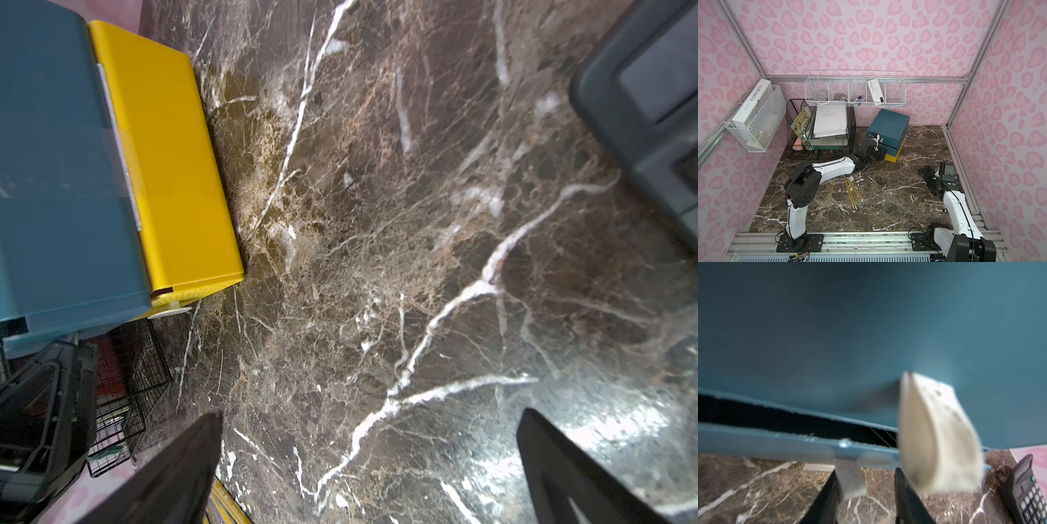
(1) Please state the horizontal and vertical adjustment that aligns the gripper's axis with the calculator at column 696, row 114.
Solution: Right 92mm and up 86mm.
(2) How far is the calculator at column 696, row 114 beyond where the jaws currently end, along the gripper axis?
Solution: Approximately 28mm.
